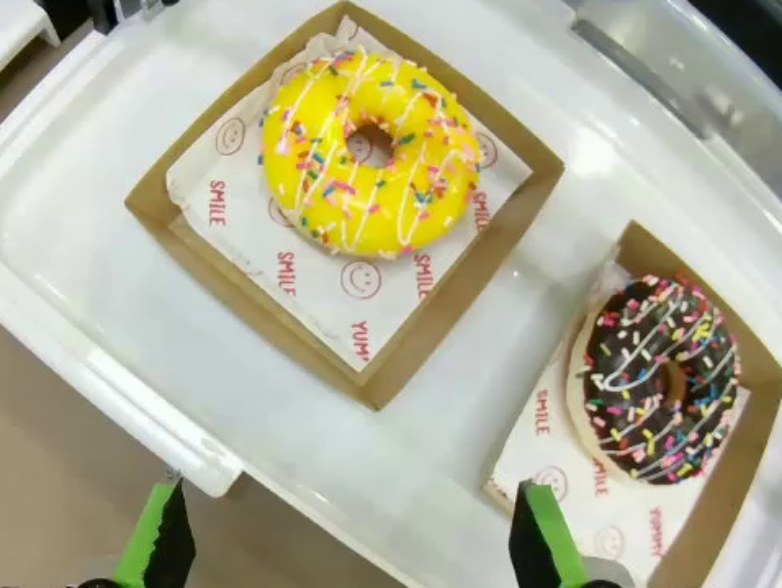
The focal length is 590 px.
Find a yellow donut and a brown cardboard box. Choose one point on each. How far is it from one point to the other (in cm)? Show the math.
Yellow donut: at (360, 210), depth ≈ 22.7 cm
Brown cardboard box: at (437, 313), depth ≈ 24.4 cm
Difference across the image ≈ 5.2 cm
Depth difference = 24.4 - 22.7 = 1.7 cm
Straight-line distance = √(difference across the image² + depth difference²) = √(5.2² + 1.7²) = 5.5 cm
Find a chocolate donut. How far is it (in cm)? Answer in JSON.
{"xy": [655, 362], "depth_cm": 22.4}
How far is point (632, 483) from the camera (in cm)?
25.5
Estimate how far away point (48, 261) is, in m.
0.24
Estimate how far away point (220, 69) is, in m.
0.26
